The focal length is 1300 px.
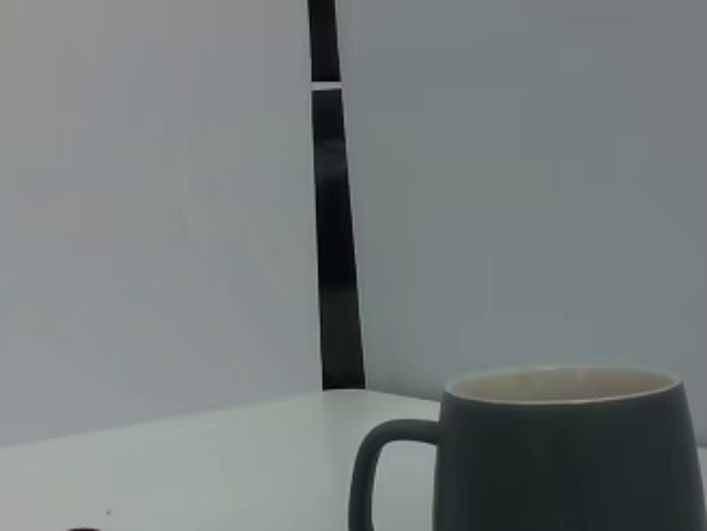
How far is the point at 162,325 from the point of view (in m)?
0.899

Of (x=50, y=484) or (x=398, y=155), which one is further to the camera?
(x=398, y=155)

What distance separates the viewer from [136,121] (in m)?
0.884

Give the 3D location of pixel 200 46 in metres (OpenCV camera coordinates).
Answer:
(-0.106, -0.152, 0.915)

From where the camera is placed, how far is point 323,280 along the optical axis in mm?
987

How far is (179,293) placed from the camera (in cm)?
90.7

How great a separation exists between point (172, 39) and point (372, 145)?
164mm

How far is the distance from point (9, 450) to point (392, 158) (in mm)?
338

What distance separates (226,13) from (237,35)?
16mm

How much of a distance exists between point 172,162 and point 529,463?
0.535 meters

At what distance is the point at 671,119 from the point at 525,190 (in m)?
0.126

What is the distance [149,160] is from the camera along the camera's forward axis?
0.890 m

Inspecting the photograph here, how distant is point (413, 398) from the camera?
93.8 centimetres

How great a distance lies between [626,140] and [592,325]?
4.46 inches

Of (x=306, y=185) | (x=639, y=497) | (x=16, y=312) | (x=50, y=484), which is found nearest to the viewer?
(x=639, y=497)

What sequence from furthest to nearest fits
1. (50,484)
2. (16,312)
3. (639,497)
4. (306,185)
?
1. (306,185)
2. (16,312)
3. (50,484)
4. (639,497)

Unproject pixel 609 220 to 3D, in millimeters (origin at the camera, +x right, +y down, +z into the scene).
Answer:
(149, -26, 773)

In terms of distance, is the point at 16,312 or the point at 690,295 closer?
the point at 690,295

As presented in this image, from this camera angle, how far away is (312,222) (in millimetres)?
980

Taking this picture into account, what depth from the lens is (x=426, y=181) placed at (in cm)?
91.3

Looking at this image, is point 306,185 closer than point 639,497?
No

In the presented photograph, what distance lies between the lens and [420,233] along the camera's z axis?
36.41 inches

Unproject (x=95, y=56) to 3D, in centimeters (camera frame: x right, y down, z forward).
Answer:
(-17.0, -13.7, 86.5)
